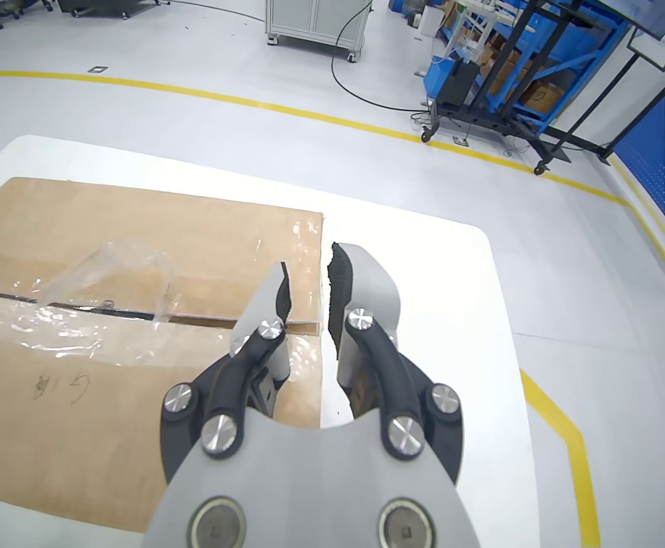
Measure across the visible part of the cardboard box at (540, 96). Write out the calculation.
True size: about 24.0 cm
Opposite edges: (534, 109), (549, 82)
Size in pixels = sqrt((549 - 534)^2 + (109 - 82)^2) = 31 px
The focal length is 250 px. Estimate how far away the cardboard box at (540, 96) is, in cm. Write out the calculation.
Depth = focal length * true size / size in pixels = 250 * 24.0 / 31 = 193.5 cm
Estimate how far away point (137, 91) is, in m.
1.721
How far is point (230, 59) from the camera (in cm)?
216.9
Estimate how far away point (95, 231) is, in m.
0.203
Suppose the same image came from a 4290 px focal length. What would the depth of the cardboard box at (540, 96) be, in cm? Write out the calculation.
Depth = focal length * true size / size in pixels = 4290 * 24.0 / 31 = 3321.3 cm
